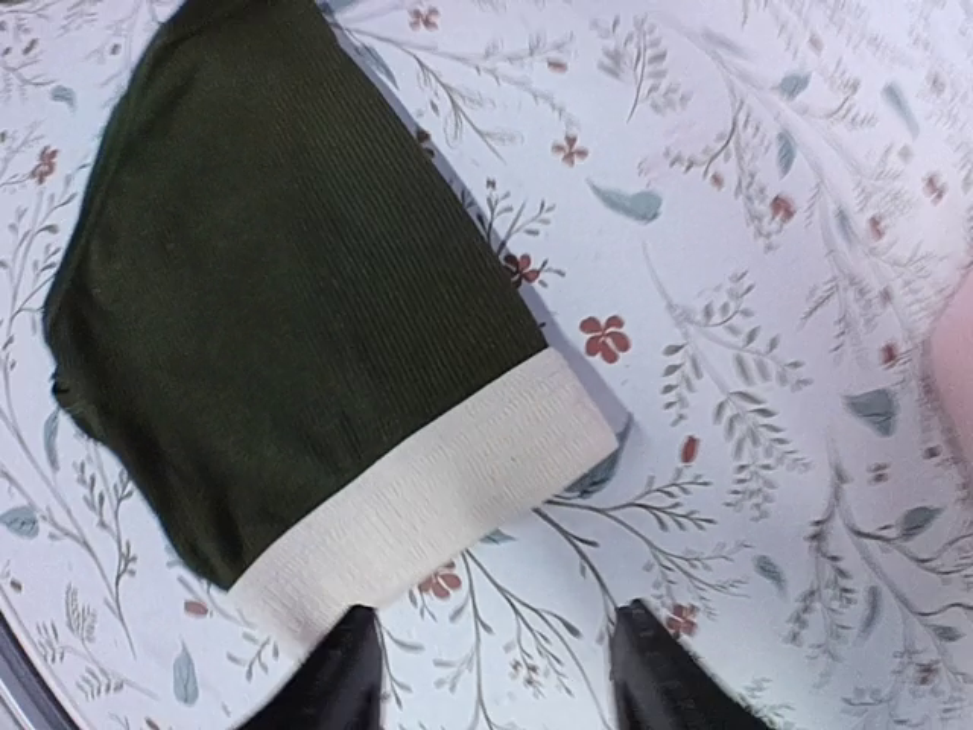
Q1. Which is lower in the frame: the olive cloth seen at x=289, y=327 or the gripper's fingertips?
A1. the gripper's fingertips

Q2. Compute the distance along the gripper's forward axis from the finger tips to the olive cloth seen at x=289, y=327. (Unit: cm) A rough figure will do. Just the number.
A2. 8

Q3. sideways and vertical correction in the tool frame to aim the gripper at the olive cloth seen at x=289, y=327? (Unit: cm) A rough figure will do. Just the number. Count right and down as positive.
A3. [-6, -3]

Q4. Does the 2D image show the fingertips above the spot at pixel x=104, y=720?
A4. yes

